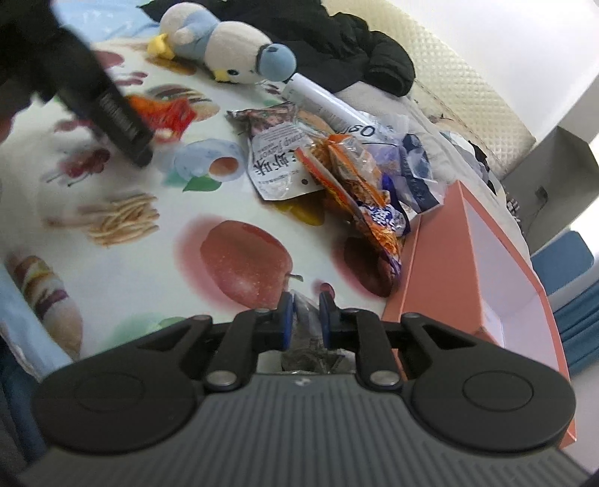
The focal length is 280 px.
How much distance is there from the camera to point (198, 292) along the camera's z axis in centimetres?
18.8

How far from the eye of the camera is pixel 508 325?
426 millimetres

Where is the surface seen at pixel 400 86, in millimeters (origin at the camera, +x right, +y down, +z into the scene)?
(262, -395, 647)

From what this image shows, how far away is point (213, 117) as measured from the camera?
346 millimetres

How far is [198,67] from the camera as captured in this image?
1.363ft

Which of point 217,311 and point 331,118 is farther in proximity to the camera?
point 331,118

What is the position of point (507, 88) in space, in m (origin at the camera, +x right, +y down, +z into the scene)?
(1.446, -1.024, 1.381)

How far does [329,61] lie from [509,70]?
1.718 metres

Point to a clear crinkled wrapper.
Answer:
(305, 311)

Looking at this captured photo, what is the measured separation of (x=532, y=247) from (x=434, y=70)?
55.19 inches

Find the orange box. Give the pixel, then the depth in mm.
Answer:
(442,262), 253 mm

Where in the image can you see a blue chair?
(562, 259)

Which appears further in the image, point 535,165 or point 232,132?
point 535,165

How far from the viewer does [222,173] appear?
11.22 inches

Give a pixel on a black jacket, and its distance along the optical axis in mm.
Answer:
(337, 41), 603 mm

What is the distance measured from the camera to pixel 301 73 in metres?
0.568

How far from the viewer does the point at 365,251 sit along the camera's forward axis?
34.2 cm

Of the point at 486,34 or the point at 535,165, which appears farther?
the point at 535,165

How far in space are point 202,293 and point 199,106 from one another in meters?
0.279

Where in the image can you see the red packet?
(165, 112)

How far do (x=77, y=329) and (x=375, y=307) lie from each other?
27.5 cm

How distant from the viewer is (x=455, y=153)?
2.924 ft
